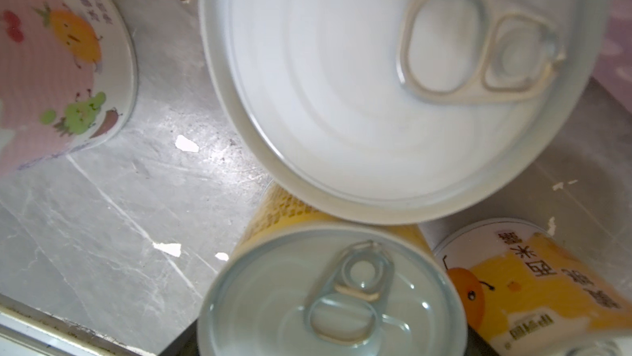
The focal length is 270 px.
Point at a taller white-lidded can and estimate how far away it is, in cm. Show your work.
Location: (401, 55)
Opposite edges: (212, 77), (587, 77)
Size in the image = 587 − 212 = 375 px
Physical size ≈ 7.6 cm
Depth = focal length × physical size / size in the image = 270 × 7.6 / 375 = 5.5 cm
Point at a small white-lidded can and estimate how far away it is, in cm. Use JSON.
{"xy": [332, 327], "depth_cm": 7.8}
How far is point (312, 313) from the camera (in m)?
0.08
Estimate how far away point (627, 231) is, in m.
0.13
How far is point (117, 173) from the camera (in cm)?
12.9
